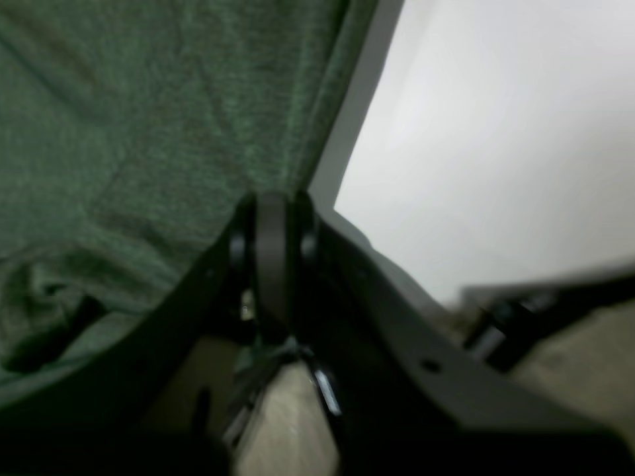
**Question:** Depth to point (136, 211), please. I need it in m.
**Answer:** It's roughly 0.146m from the lens.

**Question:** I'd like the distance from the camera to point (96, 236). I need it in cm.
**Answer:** About 15.3cm from the camera.

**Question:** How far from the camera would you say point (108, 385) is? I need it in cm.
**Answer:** About 5.3cm from the camera.

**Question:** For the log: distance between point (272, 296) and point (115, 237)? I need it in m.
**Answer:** Estimated: 0.095m.

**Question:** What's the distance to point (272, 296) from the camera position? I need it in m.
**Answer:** 0.093m from the camera.

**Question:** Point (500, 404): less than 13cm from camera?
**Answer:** yes

